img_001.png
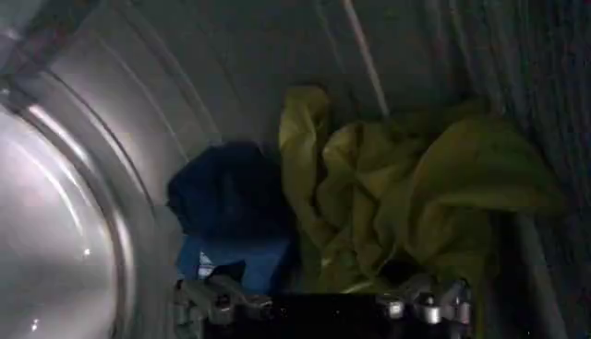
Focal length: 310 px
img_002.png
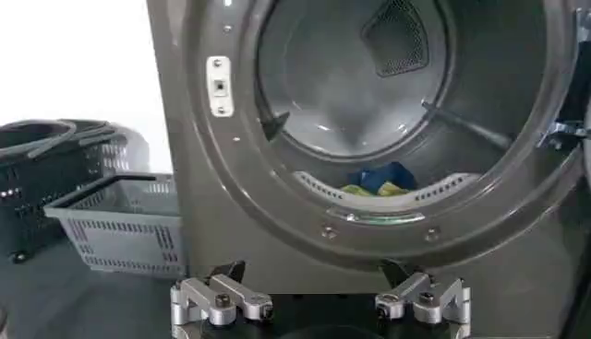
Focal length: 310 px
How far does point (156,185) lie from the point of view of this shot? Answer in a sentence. Point (156,185) has a depth from the camera of 62.8 centimeters.
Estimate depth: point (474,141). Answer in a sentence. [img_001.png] The picture puts point (474,141) at a depth of 18.1 centimeters.
